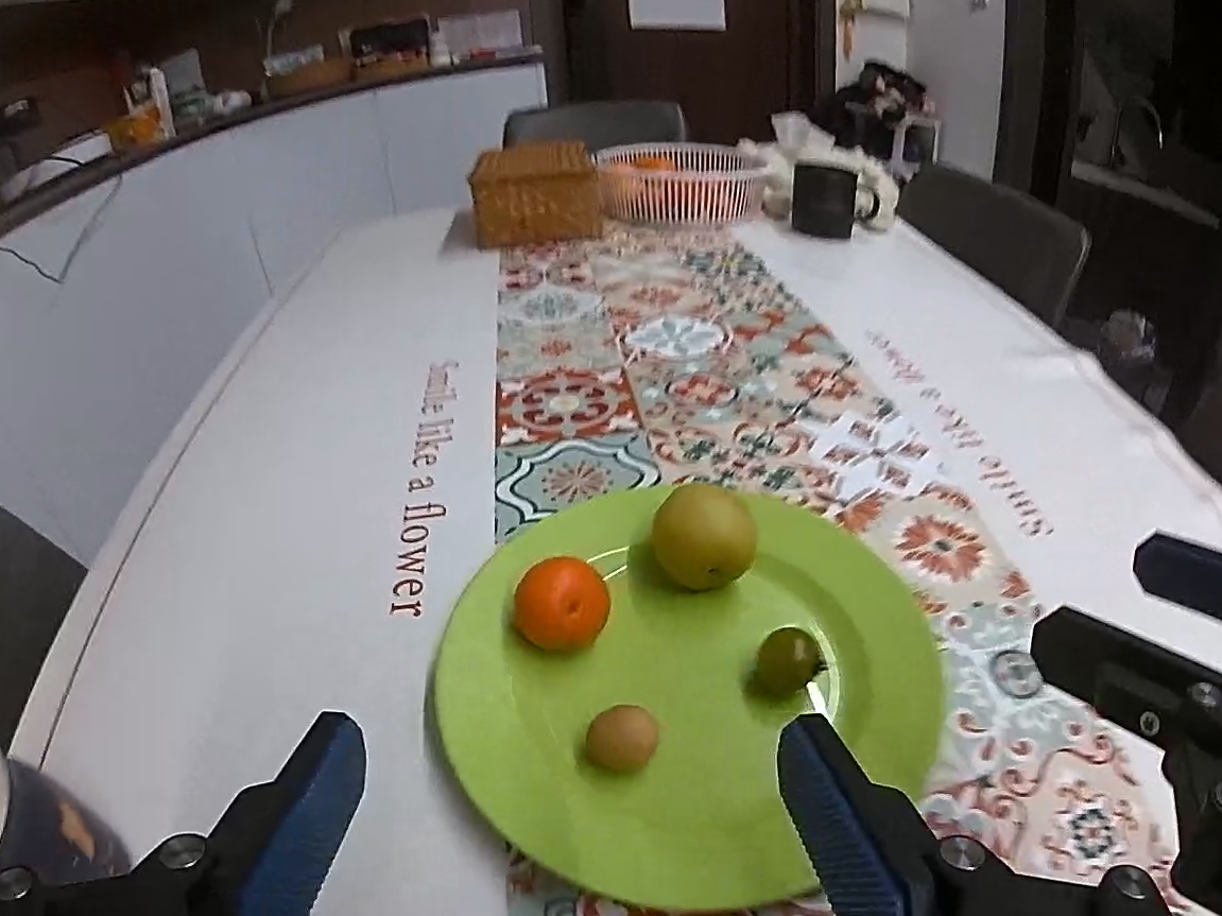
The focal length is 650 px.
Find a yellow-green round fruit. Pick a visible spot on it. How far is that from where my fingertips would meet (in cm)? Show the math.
Where the fingertips would meet: at (570, 721), depth ≈ 13.1 cm
Yellow-green round fruit: at (705, 531), depth ≈ 28.7 cm
Ahead = object depth − fingertip depth = 28.7 − 13.1 = 15.6 cm
Right of the fingertips ≈ 6.0 cm
Down from the fingertips ≈ -4.4 cm
Straight-line distance = √(ahead² + right² + down²) = √(15.6² + 6.0² + (-4.4)²) = 17.3 cm
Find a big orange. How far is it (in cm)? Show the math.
Pixel: (557, 598)
Opposite edges: (514, 603), (609, 603)
Span in pixels = 609 − 514 = 95 px
Actual span ≈ 4.1 cm
Distance from the camera = focal length × actual span ÷ span in pixels = 650 × 4.1 ÷ 95 = 28.1 cm
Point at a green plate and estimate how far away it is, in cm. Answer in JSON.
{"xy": [693, 832], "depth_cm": 22.1}
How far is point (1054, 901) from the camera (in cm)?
6.0
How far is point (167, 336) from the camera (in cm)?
115.2
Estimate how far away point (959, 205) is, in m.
0.694
